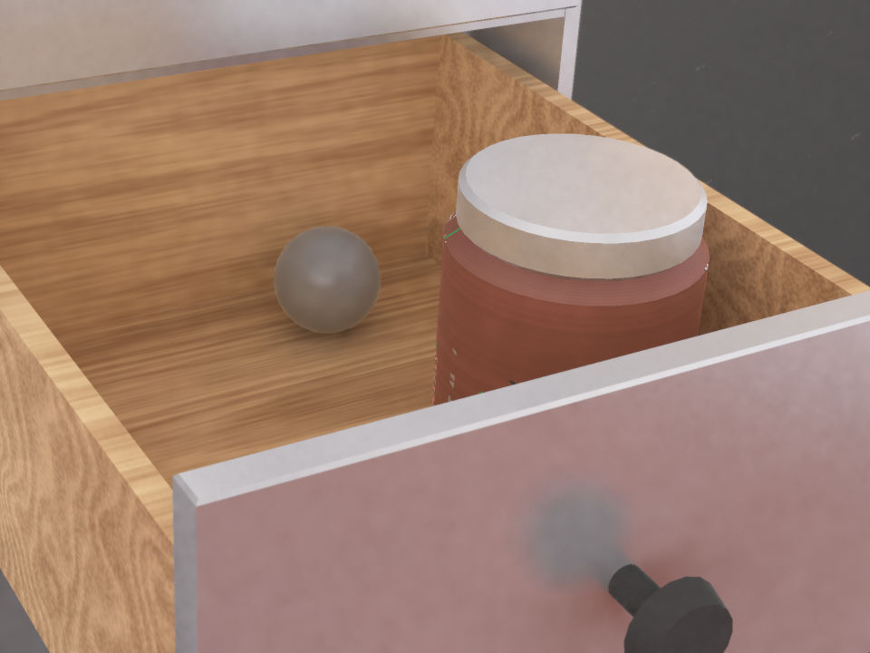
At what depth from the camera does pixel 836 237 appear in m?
1.075

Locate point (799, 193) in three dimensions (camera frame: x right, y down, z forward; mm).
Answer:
(236, -86, 1128)

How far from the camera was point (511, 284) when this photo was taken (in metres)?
0.491

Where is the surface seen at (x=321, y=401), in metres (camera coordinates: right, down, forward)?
(-0.040, 0.026, 0.612)

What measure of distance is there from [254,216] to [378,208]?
5.5 centimetres

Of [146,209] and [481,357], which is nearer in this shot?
[481,357]

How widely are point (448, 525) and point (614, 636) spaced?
7.5 cm

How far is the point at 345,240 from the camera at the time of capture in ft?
2.088

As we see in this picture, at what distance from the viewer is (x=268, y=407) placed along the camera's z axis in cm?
60.6

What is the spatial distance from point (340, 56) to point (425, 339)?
110 mm

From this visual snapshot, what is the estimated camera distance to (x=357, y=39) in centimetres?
57.7

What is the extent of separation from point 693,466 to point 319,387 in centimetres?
21.7

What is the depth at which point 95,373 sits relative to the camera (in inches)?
24.38

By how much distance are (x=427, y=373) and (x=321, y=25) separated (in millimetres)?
142

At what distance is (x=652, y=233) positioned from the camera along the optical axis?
48.4 centimetres

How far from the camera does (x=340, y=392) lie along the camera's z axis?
2.028 ft

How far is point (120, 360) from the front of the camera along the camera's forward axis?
24.72 inches

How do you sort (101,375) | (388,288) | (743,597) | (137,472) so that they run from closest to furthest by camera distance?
(137,472) → (743,597) → (101,375) → (388,288)

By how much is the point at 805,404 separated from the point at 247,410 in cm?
22.7

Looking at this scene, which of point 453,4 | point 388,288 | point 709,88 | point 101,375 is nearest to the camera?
point 453,4

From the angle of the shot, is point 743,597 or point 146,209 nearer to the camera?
point 743,597

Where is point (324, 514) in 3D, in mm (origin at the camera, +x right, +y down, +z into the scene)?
(-24, 40, 373)

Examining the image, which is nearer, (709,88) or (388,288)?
(388,288)
